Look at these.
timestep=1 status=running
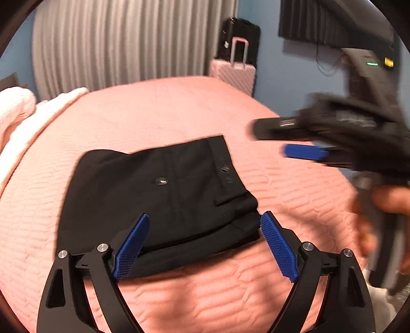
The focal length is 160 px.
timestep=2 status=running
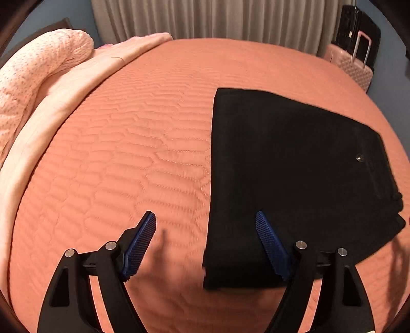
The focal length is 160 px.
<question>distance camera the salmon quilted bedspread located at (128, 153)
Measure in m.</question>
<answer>The depth is 0.208 metres.</answer>
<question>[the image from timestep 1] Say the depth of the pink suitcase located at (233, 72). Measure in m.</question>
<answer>Depth: 1.248 metres.</answer>
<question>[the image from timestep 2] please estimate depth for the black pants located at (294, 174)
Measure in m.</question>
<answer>About 0.177 metres.</answer>
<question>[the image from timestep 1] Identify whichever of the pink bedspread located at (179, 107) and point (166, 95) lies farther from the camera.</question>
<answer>Farther: point (166, 95)</answer>
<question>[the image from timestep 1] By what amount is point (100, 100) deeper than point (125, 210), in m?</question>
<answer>Roughly 0.491 metres farther from the camera.</answer>
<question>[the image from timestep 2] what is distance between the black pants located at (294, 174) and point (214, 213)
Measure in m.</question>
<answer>approx 0.110 metres</answer>
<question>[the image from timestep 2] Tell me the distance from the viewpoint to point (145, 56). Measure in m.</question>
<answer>Somewhere near 0.500 metres.</answer>
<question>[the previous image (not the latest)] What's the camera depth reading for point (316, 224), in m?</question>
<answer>Roughly 0.256 metres from the viewpoint.</answer>
